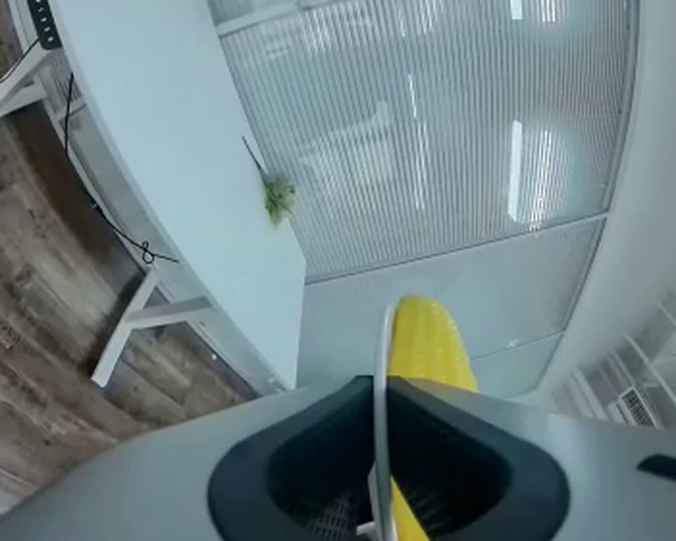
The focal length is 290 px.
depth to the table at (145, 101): 411 mm
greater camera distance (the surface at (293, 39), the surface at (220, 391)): The surface at (220, 391)
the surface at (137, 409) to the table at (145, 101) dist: 1272 mm
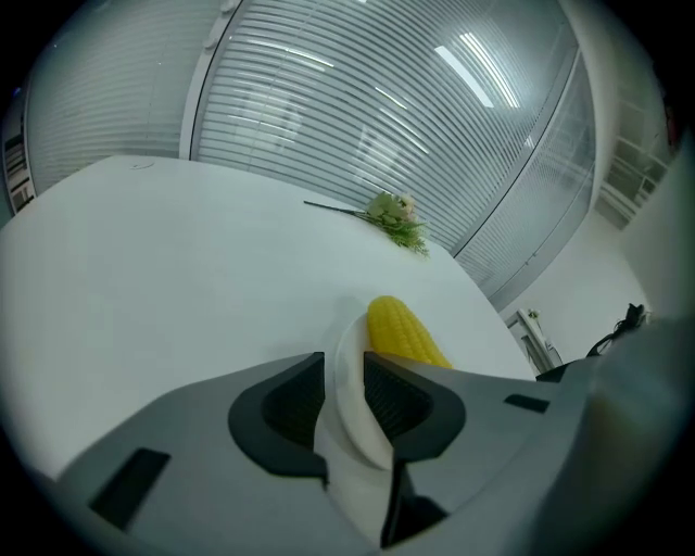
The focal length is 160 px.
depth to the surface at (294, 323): 128 mm
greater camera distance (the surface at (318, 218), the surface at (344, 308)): The surface at (318, 218)
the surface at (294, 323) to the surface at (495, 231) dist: 1014 mm
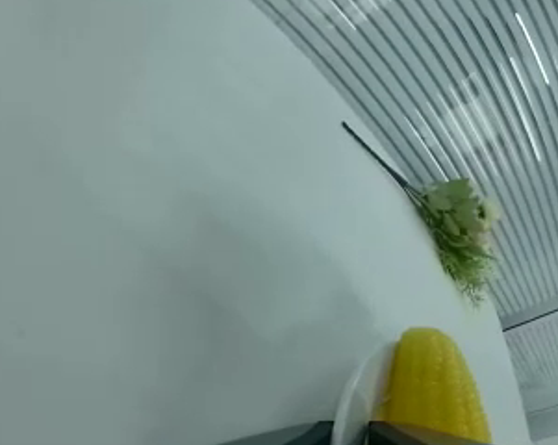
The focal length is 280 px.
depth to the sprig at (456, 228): 340 mm
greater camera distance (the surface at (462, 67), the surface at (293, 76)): The surface at (462, 67)
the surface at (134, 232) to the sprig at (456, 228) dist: 380 mm
